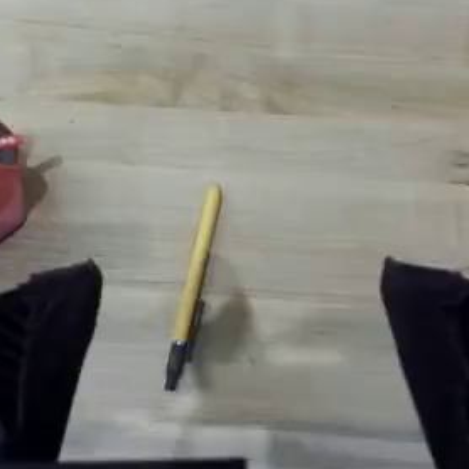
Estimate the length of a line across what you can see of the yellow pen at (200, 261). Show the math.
Actual span ≈ 14.6 cm
Edges: (170, 389), (218, 186)
Span in pixels = √((218 − 170)² + (389 − 186)²) = 209 px
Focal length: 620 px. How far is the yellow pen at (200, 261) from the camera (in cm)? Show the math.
Distance = focal length × actual span / span in pixels = 620 × 14.6 / 209 = 43.3 cm
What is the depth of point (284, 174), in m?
0.450
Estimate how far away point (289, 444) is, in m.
0.417
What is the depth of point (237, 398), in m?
0.424
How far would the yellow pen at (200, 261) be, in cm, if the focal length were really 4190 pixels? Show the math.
Distance = focal length × actual span / span in pixels = 4190 × 14.6 / 209 = 292.7 cm
